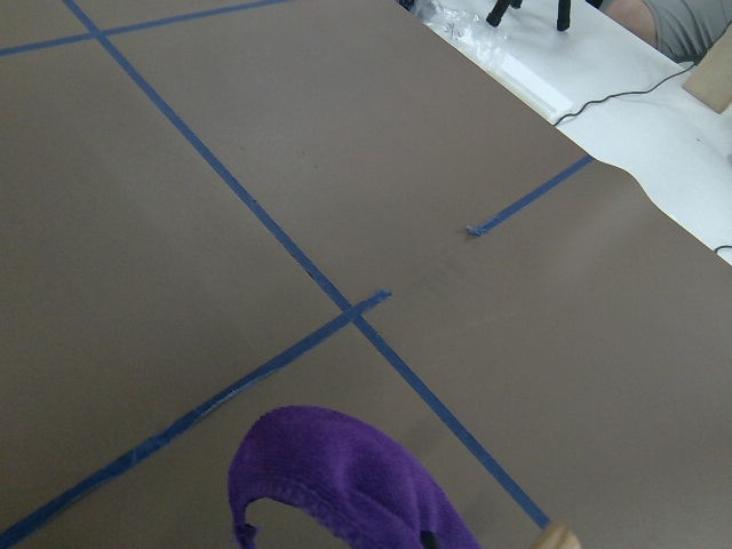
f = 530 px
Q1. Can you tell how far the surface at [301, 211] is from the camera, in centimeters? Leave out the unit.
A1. 47.5

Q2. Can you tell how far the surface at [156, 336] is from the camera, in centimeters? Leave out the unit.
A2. 37.1

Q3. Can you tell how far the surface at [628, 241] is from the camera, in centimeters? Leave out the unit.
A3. 56.5

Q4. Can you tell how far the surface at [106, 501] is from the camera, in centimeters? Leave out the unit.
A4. 30.6

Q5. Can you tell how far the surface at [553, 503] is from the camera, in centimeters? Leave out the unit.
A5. 37.1

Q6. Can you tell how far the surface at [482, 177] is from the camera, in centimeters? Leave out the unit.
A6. 56.9

